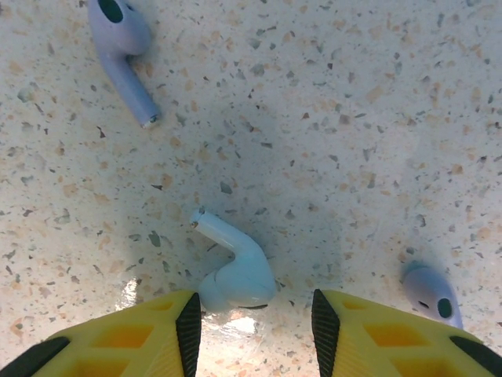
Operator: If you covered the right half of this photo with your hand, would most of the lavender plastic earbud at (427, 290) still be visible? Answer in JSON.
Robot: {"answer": "no"}
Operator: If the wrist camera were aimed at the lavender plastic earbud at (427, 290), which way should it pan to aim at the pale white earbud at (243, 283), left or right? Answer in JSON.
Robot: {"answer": "left"}
